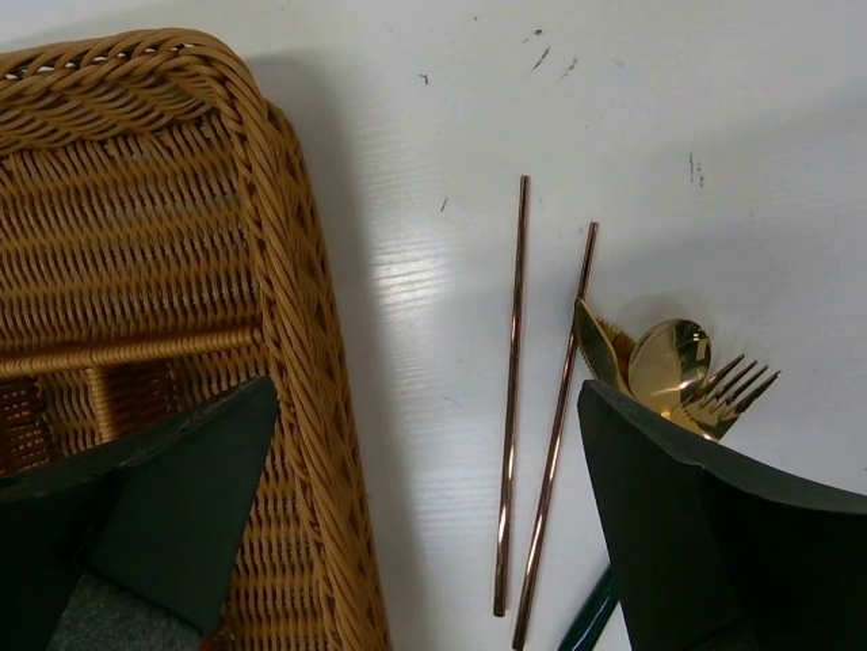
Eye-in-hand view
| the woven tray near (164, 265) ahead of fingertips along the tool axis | 12.0 cm |
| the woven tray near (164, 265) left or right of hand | left |
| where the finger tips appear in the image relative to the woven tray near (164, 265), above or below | below |
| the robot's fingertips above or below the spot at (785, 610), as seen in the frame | above |
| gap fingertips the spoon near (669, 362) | 12.8 cm |
